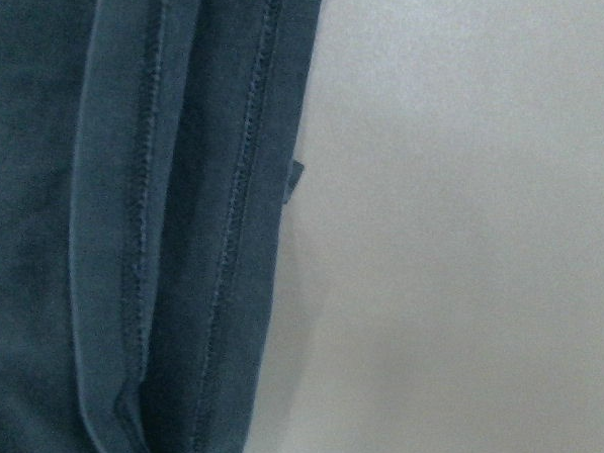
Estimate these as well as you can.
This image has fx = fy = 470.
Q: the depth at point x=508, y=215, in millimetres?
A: 196 millimetres
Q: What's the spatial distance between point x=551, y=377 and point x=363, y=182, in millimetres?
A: 121 millimetres
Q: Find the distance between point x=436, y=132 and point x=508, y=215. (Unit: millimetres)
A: 47 millimetres
